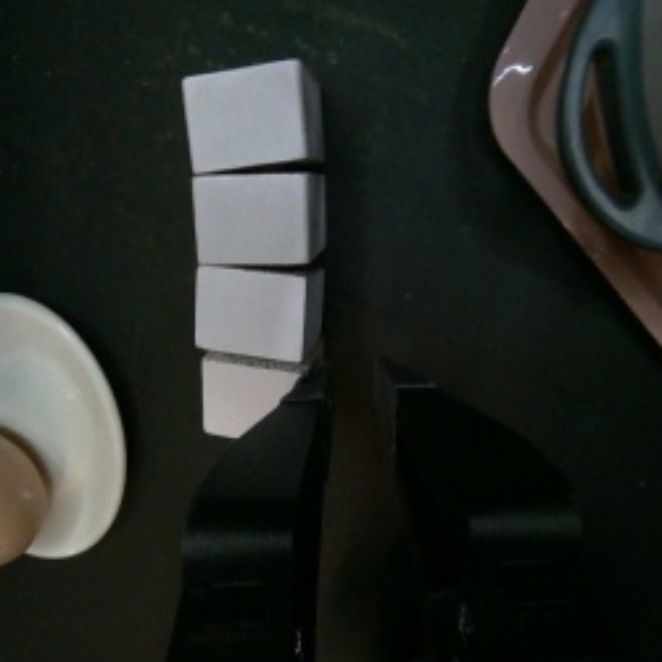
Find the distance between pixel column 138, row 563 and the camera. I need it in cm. Maybe 21.6 cm.
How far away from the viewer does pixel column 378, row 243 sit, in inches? The depth is 6.4 in.
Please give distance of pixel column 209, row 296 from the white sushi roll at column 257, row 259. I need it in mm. Estimated: 20 mm.
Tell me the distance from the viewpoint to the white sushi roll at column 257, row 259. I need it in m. Estimated at 0.135 m.
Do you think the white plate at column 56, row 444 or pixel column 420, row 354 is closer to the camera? Pixel column 420, row 354 is closer.
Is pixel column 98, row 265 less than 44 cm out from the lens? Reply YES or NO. YES
